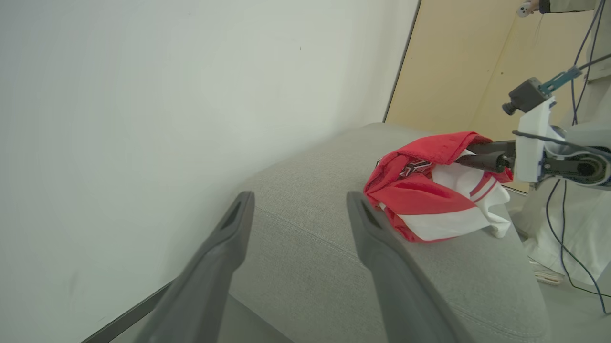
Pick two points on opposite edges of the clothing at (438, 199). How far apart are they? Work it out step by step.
Actual span ≈ 14.4 cm
Edges: (434, 136), (441, 239)
Apparent span = √((441 - 434)² + (239 - 136)²) = 103 px
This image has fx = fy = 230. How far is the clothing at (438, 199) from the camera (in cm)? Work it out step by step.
Depth = focal length · actual span / apparent span = 230 · 14.4 / 103 = 32.2 cm
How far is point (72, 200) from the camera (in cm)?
31.0
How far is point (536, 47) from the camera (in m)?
1.069
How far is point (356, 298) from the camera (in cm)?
30.6
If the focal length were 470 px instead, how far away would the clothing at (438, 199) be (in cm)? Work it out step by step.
Depth = focal length · actual span / apparent span = 470 · 14.4 / 103 = 65.7 cm
